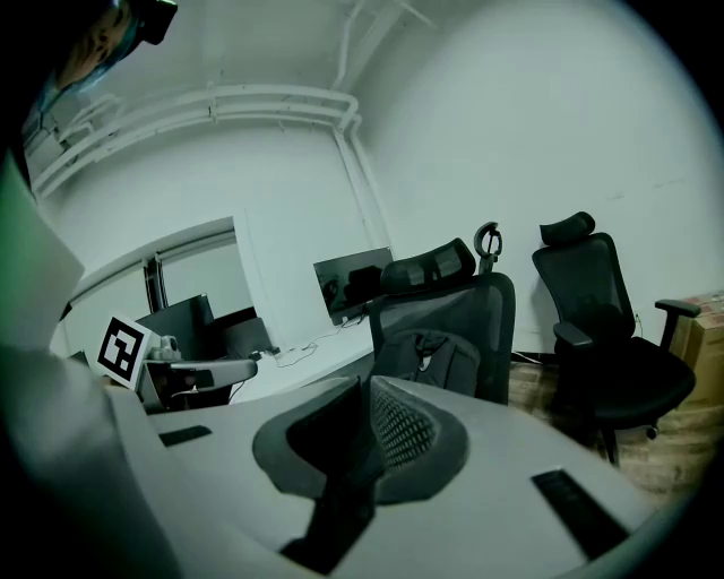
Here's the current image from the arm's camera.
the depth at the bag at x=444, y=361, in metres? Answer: 0.43 meters
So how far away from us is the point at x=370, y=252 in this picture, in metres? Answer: 1.36 meters
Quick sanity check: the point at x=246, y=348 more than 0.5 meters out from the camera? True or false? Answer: True
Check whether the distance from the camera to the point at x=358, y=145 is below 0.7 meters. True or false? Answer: False
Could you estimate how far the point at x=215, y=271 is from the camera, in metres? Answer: 1.22 meters
